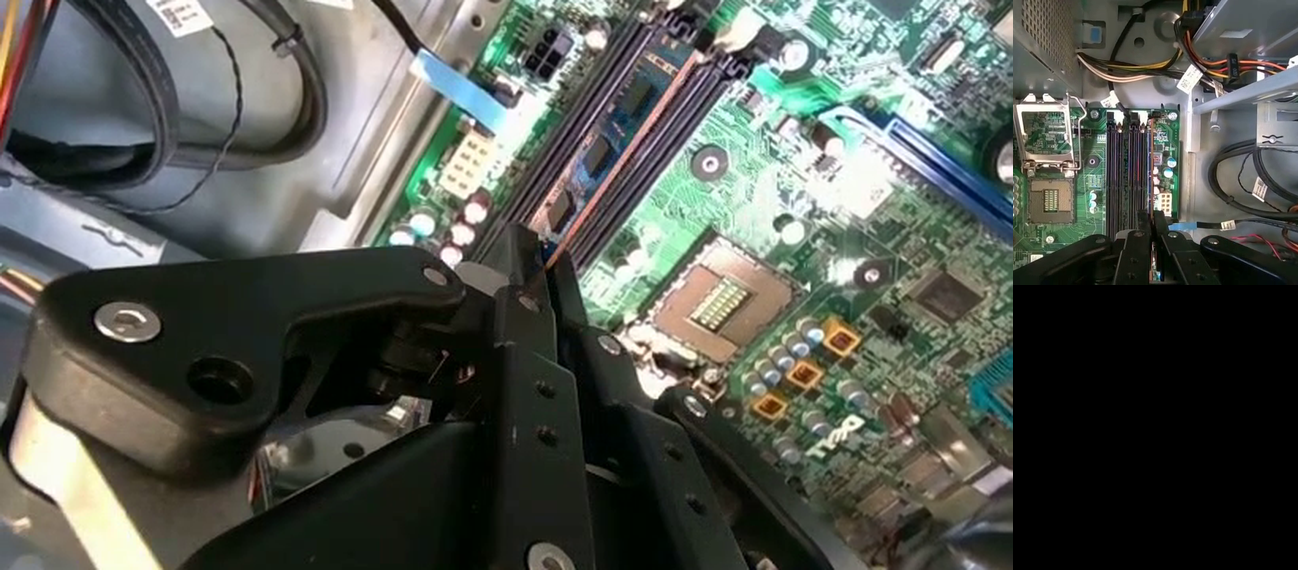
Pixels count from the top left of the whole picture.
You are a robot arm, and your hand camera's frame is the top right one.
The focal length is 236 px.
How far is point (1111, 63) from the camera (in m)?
0.209
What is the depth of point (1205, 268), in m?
0.083
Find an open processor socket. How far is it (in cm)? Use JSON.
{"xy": [1050, 201], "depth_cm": 21.6}
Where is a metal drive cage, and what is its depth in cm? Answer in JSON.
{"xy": [1252, 35], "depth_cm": 16.5}
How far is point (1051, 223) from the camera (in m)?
0.216
